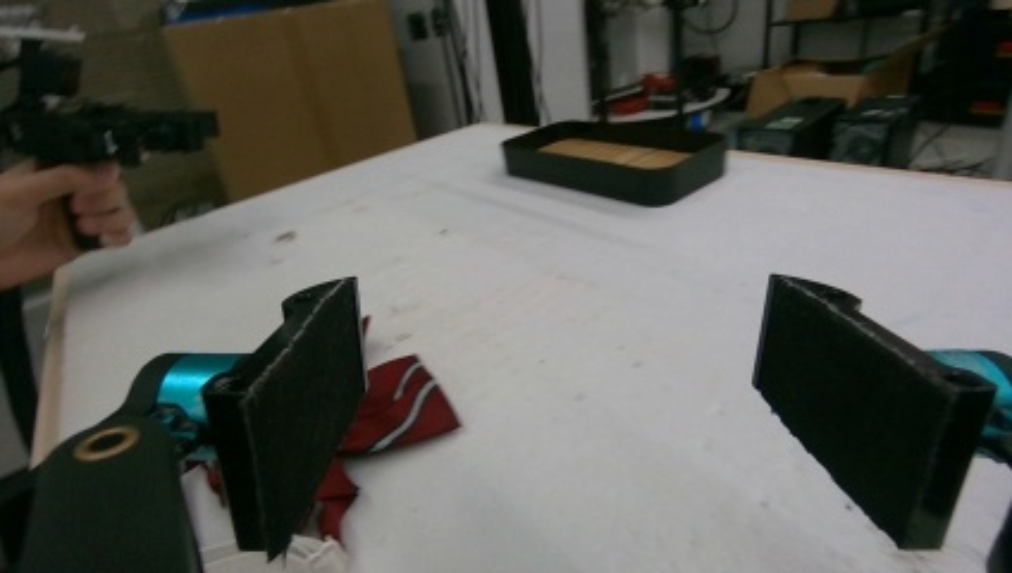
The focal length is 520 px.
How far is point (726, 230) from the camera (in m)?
0.337
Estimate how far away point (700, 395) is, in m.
0.213
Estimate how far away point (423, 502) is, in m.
0.189
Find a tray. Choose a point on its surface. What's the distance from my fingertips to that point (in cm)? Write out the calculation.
Where the fingertips would meet: at (546, 316), depth ≈ 11.2 cm
Tray: at (602, 168), depth ≈ 41.1 cm
Ahead = object depth - fingertip depth = 41.1 - 11.2 = 29.9 cm
Right of the fingertips ≈ 6.8 cm
Down from the fingertips ≈ -9.9 cm
Total distance = √(ahead² + right² + down²) = √(29.9² + 6.8² + (-9.9)²) = 32.2 cm
